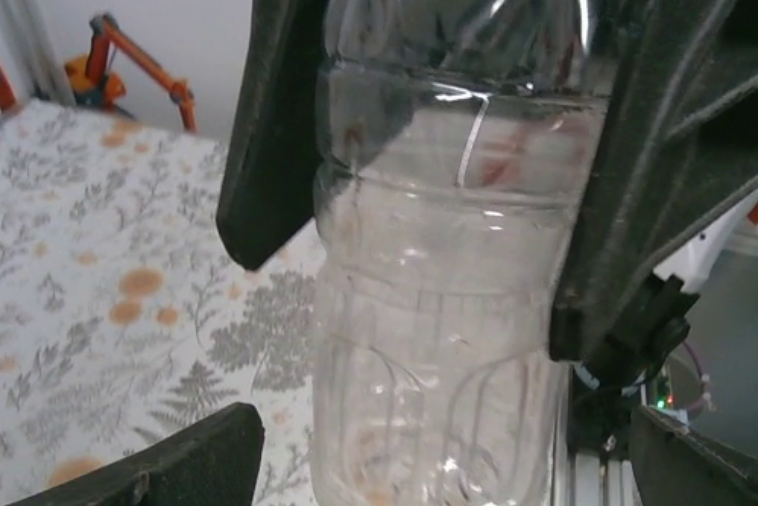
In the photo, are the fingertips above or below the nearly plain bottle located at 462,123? below
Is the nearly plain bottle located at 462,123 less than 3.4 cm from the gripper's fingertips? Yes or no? no
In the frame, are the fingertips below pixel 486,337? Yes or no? yes
